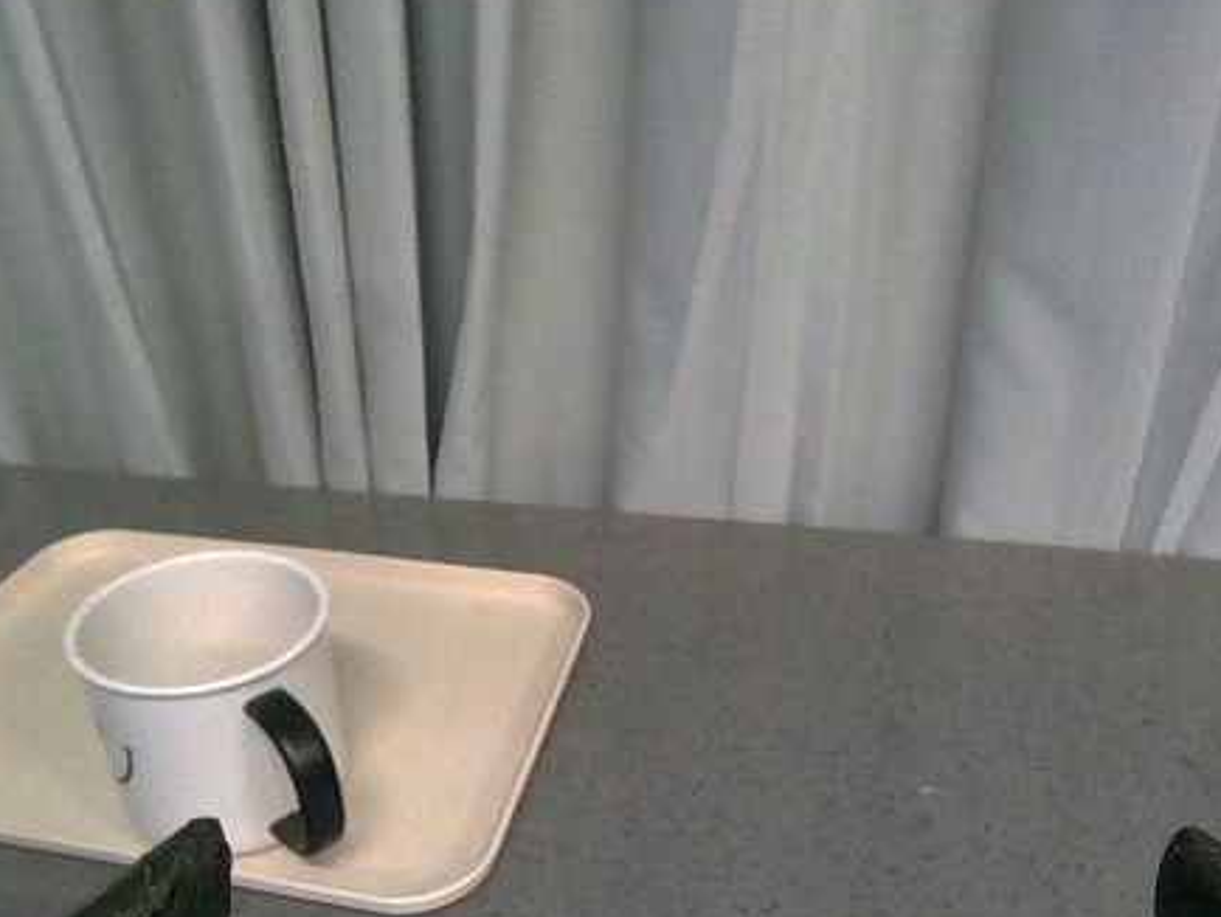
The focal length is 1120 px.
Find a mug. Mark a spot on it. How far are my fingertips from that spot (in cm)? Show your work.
Where the fingertips would meet: pixel (691, 858), depth ≈ 10.0 cm
Mug: pixel (198, 651), depth ≈ 45.9 cm
Forward = object depth - fingertip depth = 45.9 - 10.0 = 35.9 cm
Right of the fingertips ≈ -17.4 cm
Down from the fingertips ≈ -0.4 cm
Total distance = √(forward² + right² + down²) = √(35.9² + (-17.4)² + (-0.4)²) = 39.9 cm
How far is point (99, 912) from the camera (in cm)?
8.3
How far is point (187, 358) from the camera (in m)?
0.69
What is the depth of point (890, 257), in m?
0.58
